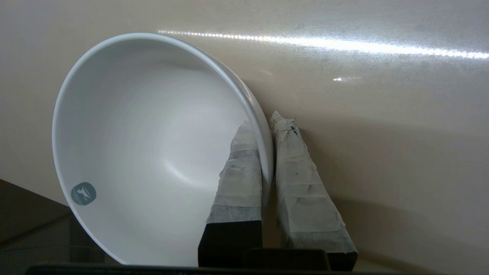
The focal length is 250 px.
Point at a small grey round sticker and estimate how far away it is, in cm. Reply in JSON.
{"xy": [84, 194], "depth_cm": 14.2}
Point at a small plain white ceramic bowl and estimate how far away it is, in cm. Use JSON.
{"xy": [155, 105], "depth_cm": 15.5}
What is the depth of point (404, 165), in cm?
11.7
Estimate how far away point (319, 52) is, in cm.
12.2
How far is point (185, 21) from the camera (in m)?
0.143
